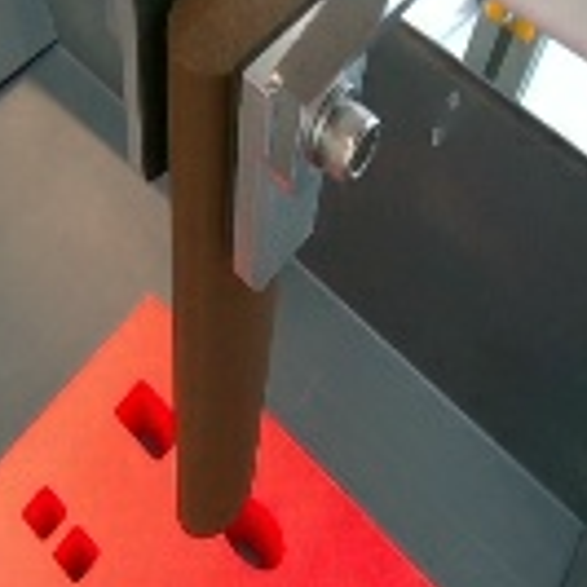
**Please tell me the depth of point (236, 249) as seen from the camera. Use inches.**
About 5.4 in

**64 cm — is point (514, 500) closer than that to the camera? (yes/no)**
Yes

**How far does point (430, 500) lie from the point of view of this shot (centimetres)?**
About 44.6 cm

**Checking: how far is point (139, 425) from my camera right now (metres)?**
About 0.408 m

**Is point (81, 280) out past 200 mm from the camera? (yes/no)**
Yes

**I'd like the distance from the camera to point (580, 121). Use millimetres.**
About 437 mm

